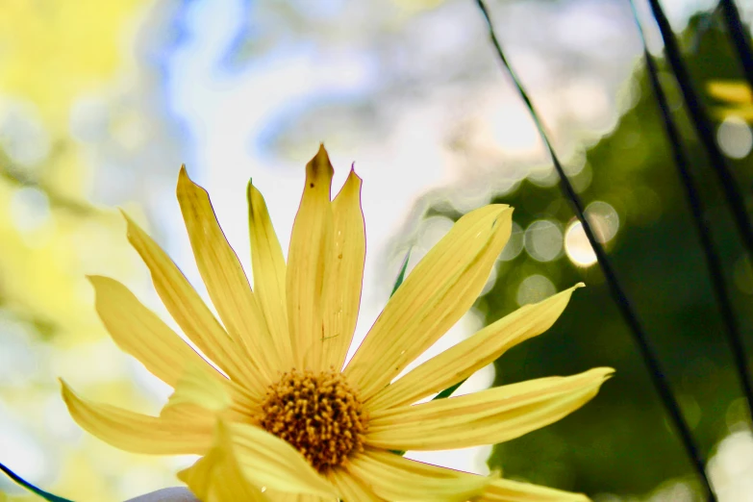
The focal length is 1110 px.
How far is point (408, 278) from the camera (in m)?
0.154
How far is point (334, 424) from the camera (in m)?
0.155
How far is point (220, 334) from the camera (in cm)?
14.9
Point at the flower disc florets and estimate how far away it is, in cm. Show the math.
Position in the image: (315, 416)
Endpoints: (270, 386), (363, 449)
Span in pixels = sqrt((363 - 270)^2 + (449 - 386)^2) = 112 px
True span ≈ 1.6 cm
Depth = focal length * true span / span in pixels = 1110 * 1.6 / 112 = 15.9 cm
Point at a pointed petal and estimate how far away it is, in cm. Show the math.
Position in the image: (483, 414)
Endpoints: (365, 439), (612, 372)
Span in pixels = sqrt((612 - 365)^2 + (439 - 372)^2) = 256 px
True span ≈ 3.2 cm
Depth = focal length * true span / span in pixels = 1110 * 3.2 / 256 = 13.9 cm
